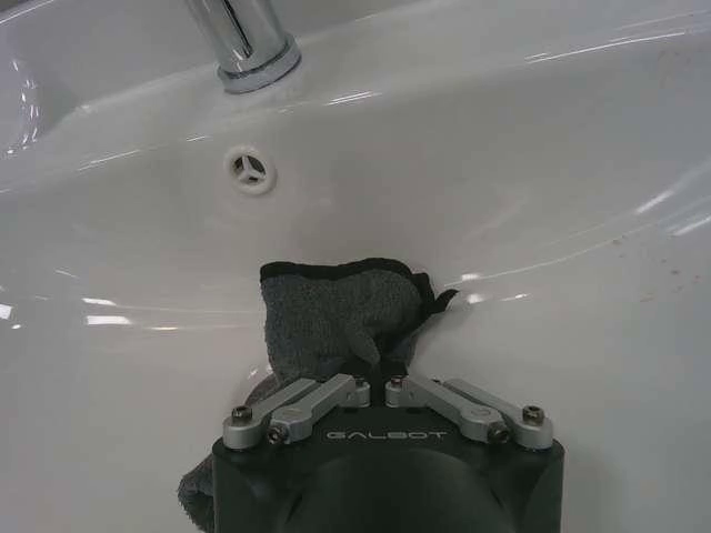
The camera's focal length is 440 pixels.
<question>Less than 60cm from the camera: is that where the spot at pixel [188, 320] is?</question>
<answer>yes</answer>
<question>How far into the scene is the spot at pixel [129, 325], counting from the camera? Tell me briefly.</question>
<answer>Around 30.8cm.</answer>
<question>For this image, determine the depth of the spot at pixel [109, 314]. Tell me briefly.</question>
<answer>Depth: 31.1cm.</answer>
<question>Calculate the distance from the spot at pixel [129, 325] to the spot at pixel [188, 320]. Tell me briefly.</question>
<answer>About 4.7cm.</answer>
